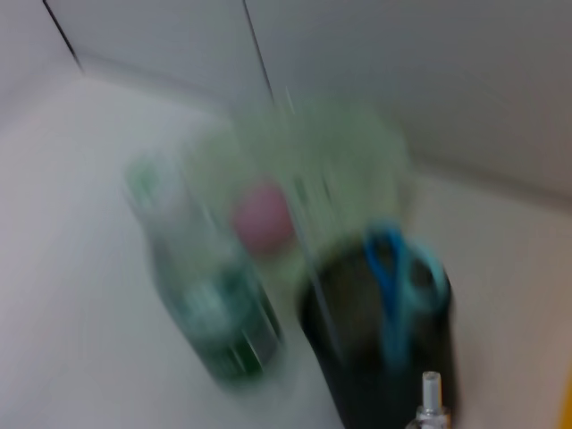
Find out if the holder at [357, 363] is farther than 460 mm from the camera
a) No b) Yes
a)

the point at [29, 126] further than 400 mm from cam
a) Yes b) No
a)

How much farther away does the point at [128, 71] sit than the point at [434, 255]?
a) 443 mm b) 300 mm
b)

